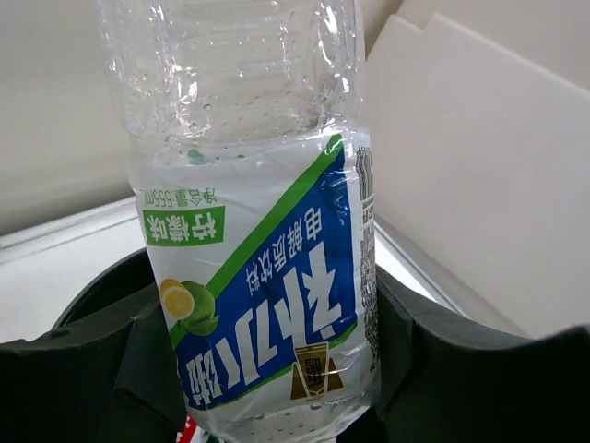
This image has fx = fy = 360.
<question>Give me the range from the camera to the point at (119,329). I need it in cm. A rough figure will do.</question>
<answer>Depth: 8cm.</answer>
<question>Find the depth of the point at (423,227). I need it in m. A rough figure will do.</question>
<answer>About 0.79m from the camera.</answer>
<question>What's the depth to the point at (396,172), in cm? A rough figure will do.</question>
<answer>79cm.</answer>
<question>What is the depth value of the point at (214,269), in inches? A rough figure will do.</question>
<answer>Its depth is about 3in.</answer>
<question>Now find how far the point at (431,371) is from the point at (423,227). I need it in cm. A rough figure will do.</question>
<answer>Approximately 76cm.</answer>
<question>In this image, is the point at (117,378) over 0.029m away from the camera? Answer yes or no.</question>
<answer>yes</answer>
